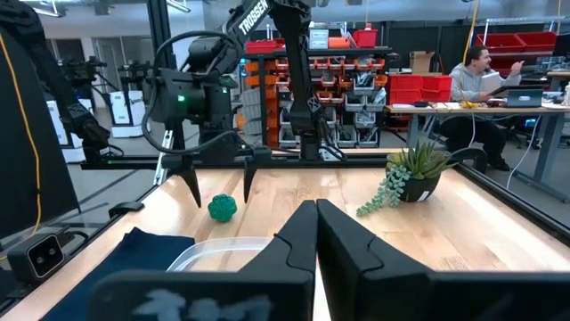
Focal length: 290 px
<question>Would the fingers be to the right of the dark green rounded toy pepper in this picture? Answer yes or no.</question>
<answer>Yes</answer>
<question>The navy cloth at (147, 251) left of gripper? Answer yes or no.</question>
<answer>Yes</answer>
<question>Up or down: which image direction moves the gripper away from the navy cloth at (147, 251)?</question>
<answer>up</answer>
